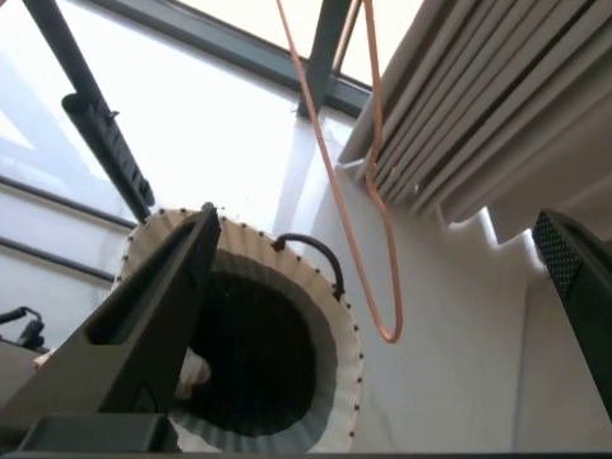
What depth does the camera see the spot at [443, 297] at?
119.6 centimeters.

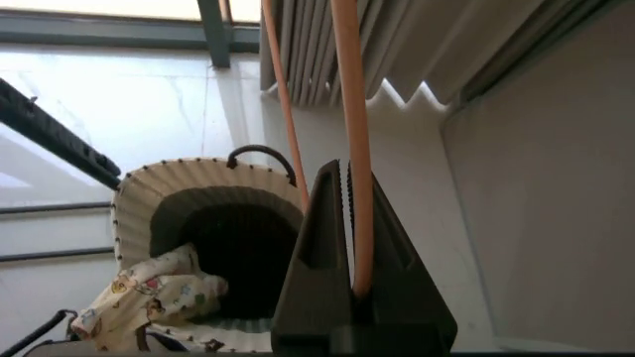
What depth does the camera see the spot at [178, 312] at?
54.2 centimeters.

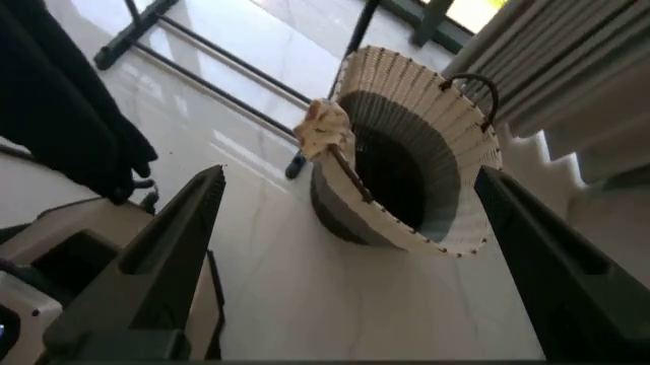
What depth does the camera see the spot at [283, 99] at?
116.9 centimeters.

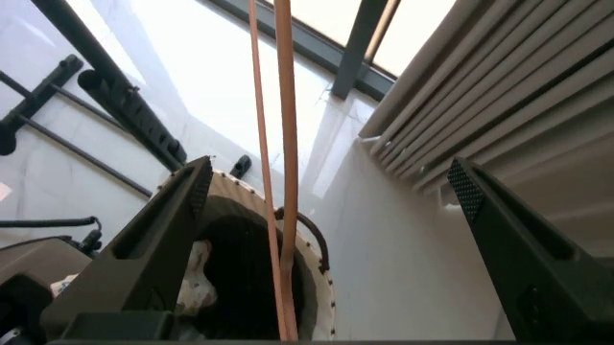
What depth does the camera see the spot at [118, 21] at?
111.6 centimeters.

